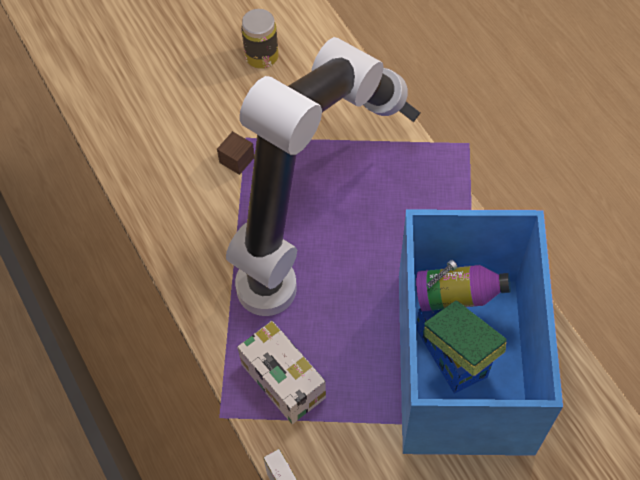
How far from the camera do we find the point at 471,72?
8.664 ft

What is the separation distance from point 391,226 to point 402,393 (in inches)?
12.24

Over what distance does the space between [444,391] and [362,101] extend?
465 mm

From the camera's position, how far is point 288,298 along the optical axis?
1.645 meters

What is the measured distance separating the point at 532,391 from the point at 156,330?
3.423 ft

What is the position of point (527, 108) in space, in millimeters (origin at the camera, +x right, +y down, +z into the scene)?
(523, -331, 2584)

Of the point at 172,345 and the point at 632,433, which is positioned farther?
the point at 172,345

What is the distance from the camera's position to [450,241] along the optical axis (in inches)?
61.68

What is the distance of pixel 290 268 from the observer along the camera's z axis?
1600mm

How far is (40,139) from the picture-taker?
2.566 meters

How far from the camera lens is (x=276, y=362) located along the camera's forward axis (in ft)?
5.074

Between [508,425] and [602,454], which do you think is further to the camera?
[602,454]

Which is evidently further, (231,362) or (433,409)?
(231,362)

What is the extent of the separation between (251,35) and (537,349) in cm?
75.9

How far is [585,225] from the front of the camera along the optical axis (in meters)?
2.421

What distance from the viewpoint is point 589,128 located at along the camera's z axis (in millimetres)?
2551

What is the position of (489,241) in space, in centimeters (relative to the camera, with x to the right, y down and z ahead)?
(25.9, 0.2, 156.4)
